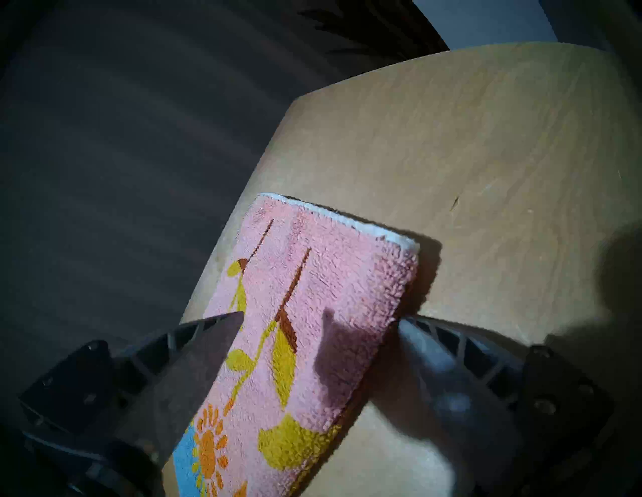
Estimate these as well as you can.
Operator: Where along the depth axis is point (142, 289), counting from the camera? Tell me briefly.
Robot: About 94.1 centimetres from the camera.
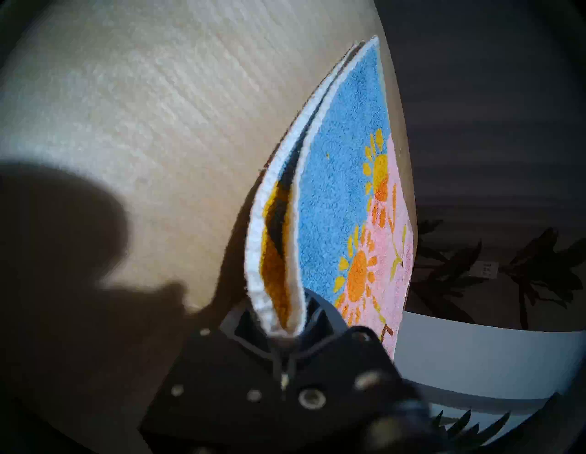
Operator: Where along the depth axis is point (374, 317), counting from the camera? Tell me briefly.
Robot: About 24.4 centimetres from the camera.
